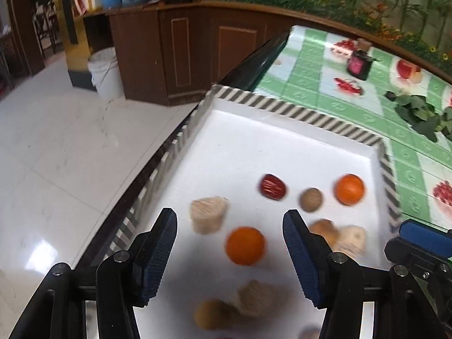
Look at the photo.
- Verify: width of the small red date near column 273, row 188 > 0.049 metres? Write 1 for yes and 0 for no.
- 0
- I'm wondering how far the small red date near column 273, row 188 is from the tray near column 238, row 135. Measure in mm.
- 85 millimetres
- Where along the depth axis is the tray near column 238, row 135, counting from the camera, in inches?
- 10.1 inches
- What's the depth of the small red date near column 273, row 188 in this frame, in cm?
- 19.8 centimetres
